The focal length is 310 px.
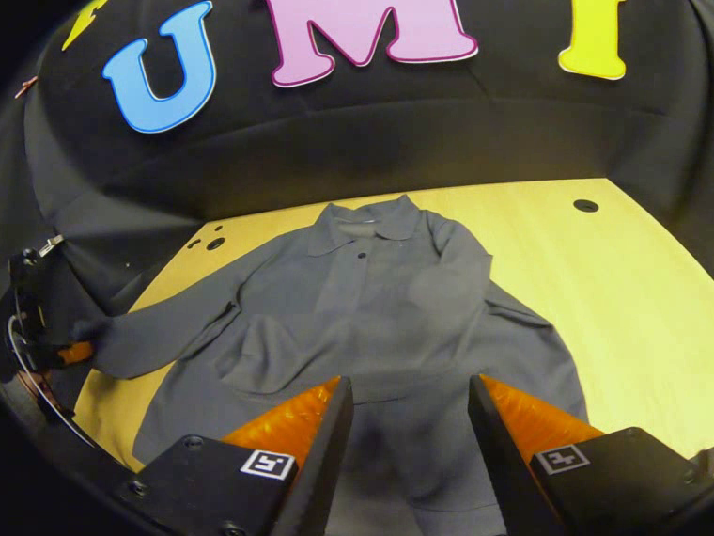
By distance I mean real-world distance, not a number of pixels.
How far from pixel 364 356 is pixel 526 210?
42.3 cm

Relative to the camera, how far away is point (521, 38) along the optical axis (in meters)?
0.298

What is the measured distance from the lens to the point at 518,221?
468 mm

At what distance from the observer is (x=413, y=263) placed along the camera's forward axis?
45.6cm

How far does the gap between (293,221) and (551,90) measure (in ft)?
2.059

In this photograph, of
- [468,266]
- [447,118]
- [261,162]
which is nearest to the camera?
[468,266]

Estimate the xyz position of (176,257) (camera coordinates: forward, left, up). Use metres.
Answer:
(0.705, 0.490, 0.026)

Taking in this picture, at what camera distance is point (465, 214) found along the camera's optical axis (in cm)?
52.4

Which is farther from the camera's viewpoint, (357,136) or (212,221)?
(212,221)

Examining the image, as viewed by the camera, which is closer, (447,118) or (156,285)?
(447,118)

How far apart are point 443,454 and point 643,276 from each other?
1.243 ft

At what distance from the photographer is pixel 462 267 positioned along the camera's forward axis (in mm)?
342

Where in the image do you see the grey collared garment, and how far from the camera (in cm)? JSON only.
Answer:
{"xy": [380, 323], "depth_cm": 34.3}

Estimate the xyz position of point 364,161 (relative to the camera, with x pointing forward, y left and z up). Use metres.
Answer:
(0.582, -0.010, 0.246)

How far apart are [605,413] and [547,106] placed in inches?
22.34

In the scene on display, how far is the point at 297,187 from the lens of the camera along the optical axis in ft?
2.158

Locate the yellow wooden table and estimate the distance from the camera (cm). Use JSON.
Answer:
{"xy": [644, 312], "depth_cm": 24.3}

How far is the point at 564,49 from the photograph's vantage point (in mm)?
287

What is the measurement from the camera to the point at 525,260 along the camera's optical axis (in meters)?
0.391
